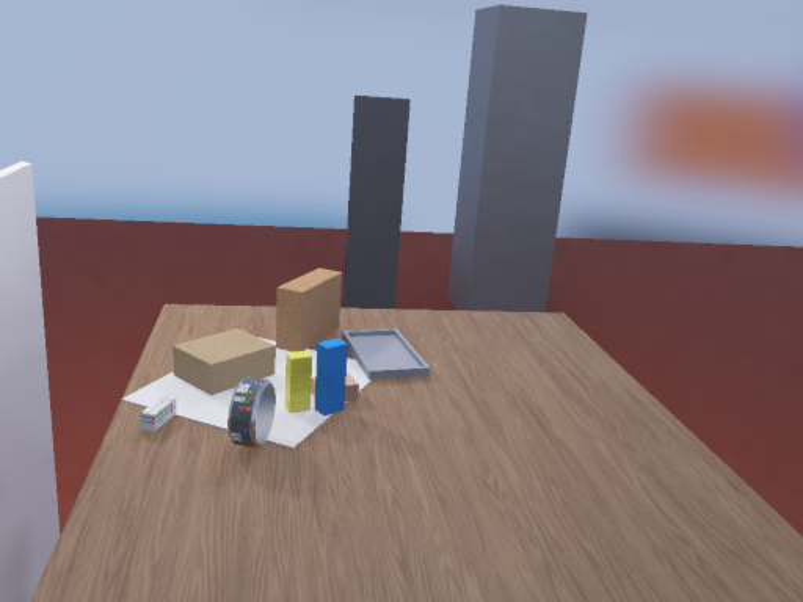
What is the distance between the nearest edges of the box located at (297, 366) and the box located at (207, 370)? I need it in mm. 94
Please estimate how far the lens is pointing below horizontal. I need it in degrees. 18
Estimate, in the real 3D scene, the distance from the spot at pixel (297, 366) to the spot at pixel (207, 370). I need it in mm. 141
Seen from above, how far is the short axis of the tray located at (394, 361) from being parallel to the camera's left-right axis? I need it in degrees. 19
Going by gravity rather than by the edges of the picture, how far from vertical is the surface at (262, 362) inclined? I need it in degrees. 0
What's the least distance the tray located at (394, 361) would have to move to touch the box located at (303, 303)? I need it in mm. 29
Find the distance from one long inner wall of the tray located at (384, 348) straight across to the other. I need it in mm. 88
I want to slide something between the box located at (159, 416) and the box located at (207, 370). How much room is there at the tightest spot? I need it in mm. 69
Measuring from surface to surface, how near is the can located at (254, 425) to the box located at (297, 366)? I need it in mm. 49
